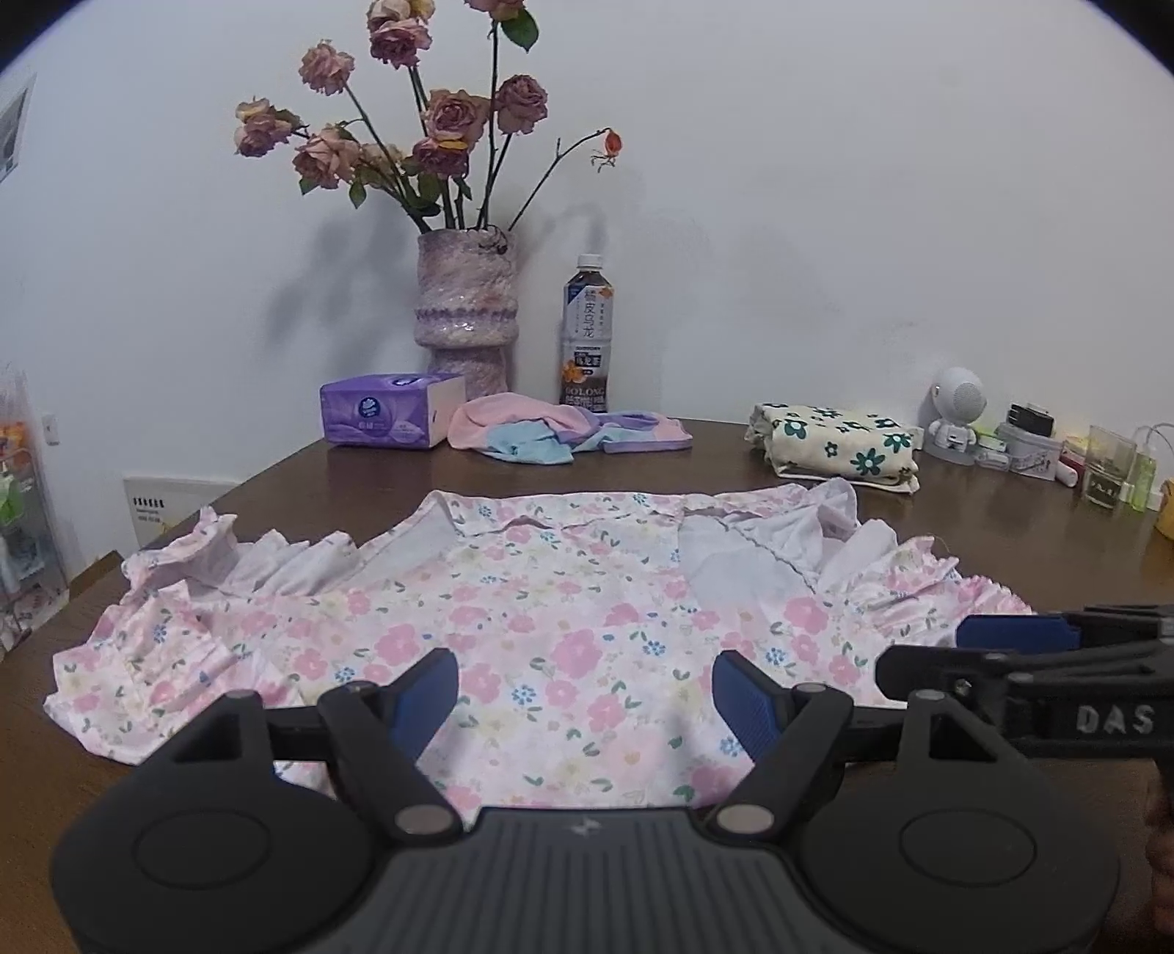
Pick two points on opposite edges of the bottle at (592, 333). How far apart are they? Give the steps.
Physical size ≈ 6.2 cm
Edge pixels: (561, 332), (611, 334)
Size in pixels = √((611 - 561)² + (334 - 332)²) = 50 px
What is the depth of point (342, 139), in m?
0.417
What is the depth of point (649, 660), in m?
0.241
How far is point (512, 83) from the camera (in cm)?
43.6
